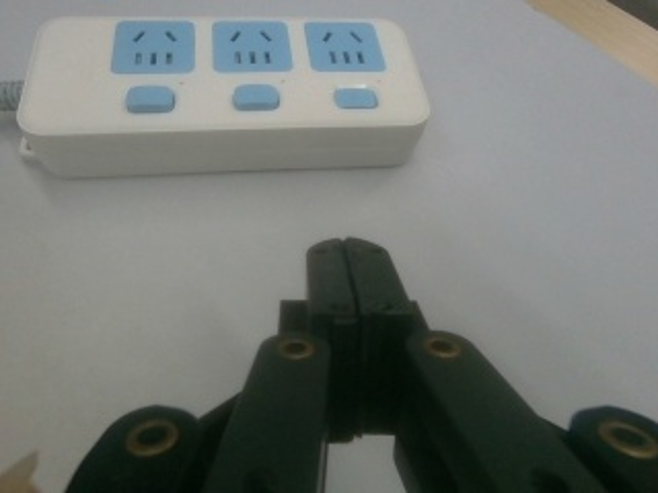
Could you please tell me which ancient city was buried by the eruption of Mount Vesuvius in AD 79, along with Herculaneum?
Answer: Pompeii was buried by that eruption.
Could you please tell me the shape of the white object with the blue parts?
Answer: A rounded rectangular block
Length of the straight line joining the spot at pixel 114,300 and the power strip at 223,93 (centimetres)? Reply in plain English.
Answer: Straight-line distance, the spot at pixel 114,300 to the power strip at 223,93: 9.4 cm.
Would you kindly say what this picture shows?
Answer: A dark robot gripper with its jaws closed is pointing towards a white power strip with blue sockets and switches on a pale surface.
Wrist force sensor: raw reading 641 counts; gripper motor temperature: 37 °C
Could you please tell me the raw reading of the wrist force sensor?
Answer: 641 counts
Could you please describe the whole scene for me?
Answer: A white power strip with three blue sockets and three blue switches lies on a pale, greyish surface, with a grey cord at its left end. A dark gripper with brass-coloured rings at its joints reaches in from the bottom, its jaws closed. A light wood-coloured strip is visible in the top right corner.
